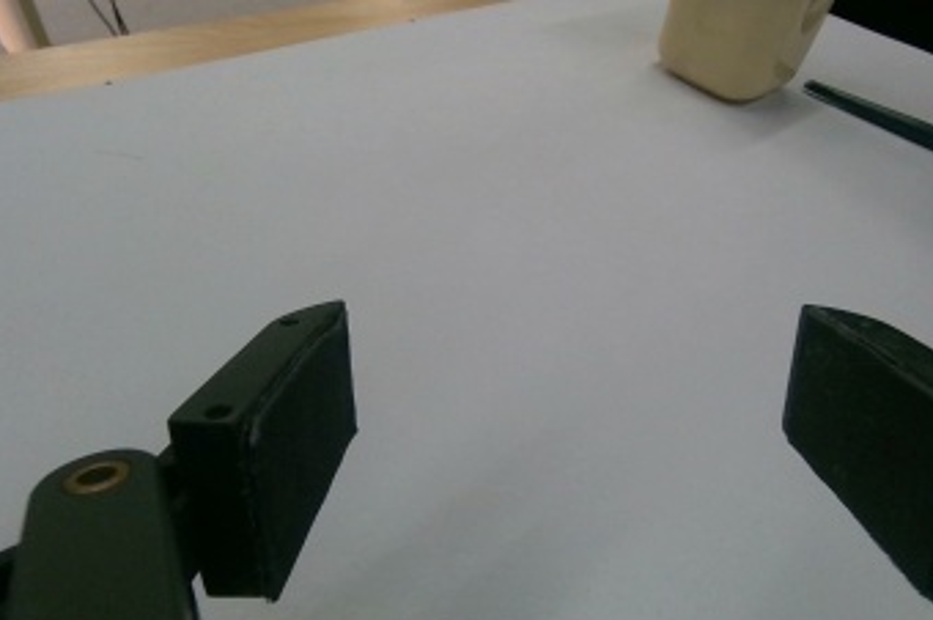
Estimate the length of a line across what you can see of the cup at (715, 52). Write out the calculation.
Physical size ~ 9.6 cm
Edge pixels: (659, 52), (808, 52)
Size in pixels = 808 - 659 = 149 px
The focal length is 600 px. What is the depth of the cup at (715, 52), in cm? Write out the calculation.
Distance = focal length * physical size / size in pixels = 600 * 9.6 / 149 = 38.7 cm
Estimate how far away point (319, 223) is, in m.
0.253
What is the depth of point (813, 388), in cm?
9.7
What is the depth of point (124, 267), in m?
0.218
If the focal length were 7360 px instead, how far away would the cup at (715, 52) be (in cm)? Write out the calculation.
Distance = focal length * physical size / size in pixels = 7360 * 9.6 / 149 = 474.2 cm
